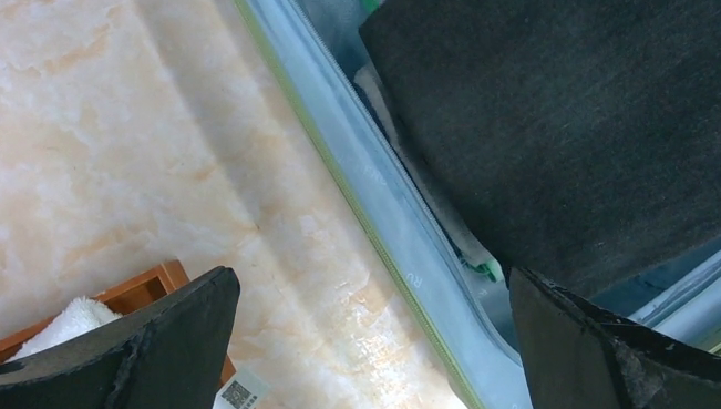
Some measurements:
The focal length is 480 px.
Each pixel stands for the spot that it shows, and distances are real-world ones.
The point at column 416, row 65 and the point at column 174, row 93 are 19.9 cm apart.
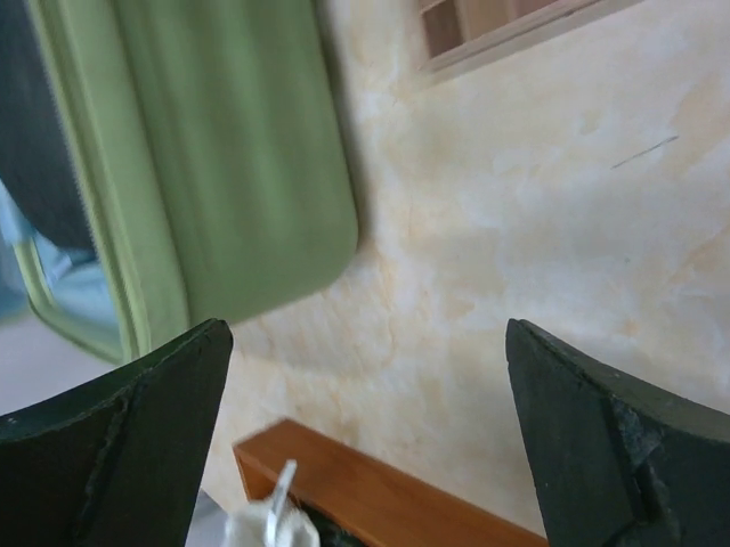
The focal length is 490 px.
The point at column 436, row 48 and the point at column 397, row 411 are 18.7 cm apart.
